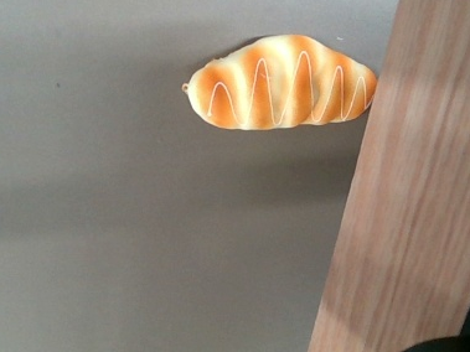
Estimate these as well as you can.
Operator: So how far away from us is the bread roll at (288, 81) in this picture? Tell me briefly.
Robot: Seen from the camera, the bread roll at (288, 81) lies at a depth of 31 cm.
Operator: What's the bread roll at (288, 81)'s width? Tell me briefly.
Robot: To grasp the bread roll at (288, 81), the gripper must open about 6 cm.
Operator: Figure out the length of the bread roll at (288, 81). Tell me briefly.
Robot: Tip to tip, the bread roll at (288, 81) measures about 13 cm.
